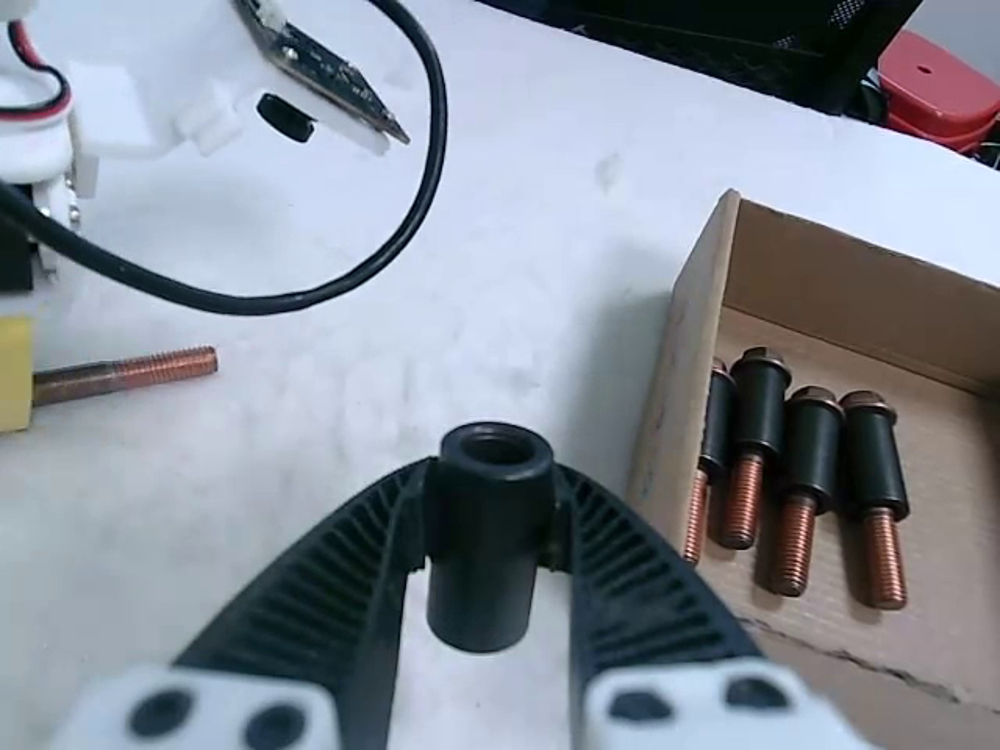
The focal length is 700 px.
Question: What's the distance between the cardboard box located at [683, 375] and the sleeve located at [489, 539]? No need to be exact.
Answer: 103 mm

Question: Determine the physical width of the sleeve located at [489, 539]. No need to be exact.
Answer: 22 mm

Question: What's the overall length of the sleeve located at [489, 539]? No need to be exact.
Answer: 42 mm

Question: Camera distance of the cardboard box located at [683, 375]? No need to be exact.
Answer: 204 mm

